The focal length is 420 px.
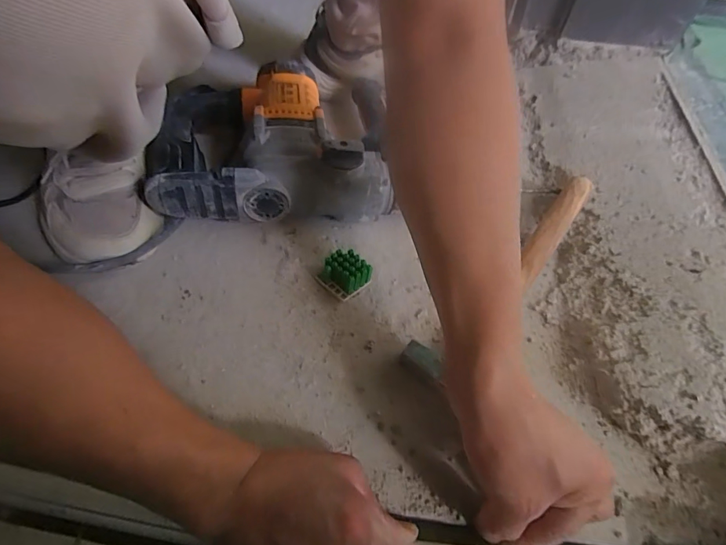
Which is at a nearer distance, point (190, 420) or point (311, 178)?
point (190, 420)

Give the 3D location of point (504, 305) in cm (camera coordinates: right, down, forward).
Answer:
(8.8, 2.1, 26.7)

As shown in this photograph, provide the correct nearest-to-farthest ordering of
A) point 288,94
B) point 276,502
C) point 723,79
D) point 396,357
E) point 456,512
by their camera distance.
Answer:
point 276,502 < point 456,512 < point 396,357 < point 288,94 < point 723,79

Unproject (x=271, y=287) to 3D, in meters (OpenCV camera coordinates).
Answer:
(-0.093, 0.015, 0.413)

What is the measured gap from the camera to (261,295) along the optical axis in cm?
40.6

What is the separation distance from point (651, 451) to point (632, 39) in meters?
0.607

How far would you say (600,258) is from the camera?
441 mm

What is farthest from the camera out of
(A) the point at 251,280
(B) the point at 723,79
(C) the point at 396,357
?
(B) the point at 723,79

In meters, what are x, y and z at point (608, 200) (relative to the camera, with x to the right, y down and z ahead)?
(0.277, -0.082, 0.486)

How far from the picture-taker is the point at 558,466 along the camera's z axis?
24.9 centimetres

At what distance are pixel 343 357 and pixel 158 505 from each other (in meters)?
0.176

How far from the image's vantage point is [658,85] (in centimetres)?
61.2

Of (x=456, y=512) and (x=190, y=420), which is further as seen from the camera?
(x=456, y=512)

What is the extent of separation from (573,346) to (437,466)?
6.74 inches

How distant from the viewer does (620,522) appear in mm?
313

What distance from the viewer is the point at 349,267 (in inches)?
15.74

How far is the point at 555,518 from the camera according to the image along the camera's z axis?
0.882 ft

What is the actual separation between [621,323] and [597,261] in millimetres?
77

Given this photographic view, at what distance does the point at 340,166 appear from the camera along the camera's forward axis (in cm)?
40.3

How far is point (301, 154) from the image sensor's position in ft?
1.395

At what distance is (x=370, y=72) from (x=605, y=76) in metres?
0.363

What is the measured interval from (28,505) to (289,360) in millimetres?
208

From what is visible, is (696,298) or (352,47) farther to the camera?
(352,47)
